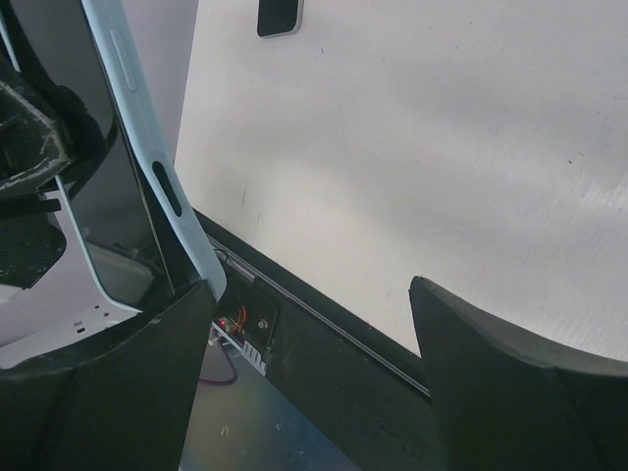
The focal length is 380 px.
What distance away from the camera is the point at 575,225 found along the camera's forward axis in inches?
11.46

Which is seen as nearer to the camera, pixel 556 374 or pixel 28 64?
pixel 556 374

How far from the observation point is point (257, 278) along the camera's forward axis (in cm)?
54.2

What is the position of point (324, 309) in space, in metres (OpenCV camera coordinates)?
(0.011, 0.084, 0.467)

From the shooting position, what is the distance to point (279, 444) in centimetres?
53.5

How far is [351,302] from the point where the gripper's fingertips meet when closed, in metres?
0.297

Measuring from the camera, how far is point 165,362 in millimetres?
101

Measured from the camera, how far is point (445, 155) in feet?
1.163

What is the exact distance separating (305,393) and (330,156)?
30.1cm

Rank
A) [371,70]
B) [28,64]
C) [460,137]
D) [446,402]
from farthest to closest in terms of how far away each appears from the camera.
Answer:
1. [371,70]
2. [460,137]
3. [28,64]
4. [446,402]

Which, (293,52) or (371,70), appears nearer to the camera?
(371,70)

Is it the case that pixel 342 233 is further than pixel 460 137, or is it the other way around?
pixel 342 233

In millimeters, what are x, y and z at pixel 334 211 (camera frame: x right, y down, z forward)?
(22, -34, 447)

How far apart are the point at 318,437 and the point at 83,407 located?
1.556 feet

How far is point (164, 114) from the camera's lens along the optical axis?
0.712m

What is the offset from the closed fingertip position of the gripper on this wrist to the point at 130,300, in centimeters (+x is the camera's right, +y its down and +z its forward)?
(-7.5, 0.7, 0.7)

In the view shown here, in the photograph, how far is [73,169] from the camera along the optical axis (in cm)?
14.7

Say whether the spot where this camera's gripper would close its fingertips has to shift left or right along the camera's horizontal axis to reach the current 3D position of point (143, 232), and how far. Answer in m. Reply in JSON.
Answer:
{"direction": "left", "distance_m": 0.058}

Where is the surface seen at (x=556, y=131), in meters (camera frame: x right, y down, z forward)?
(0.188, -0.085, 0.295)

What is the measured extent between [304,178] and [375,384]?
25.4 cm

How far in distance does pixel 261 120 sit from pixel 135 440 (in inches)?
19.03

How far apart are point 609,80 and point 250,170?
405 mm

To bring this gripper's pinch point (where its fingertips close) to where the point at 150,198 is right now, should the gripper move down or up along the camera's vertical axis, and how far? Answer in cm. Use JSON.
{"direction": "up", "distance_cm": 3.1}

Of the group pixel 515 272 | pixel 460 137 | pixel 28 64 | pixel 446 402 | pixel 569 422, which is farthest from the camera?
pixel 460 137

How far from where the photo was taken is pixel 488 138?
1.078 ft

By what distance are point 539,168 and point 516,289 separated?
102 millimetres

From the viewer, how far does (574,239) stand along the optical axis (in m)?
0.292
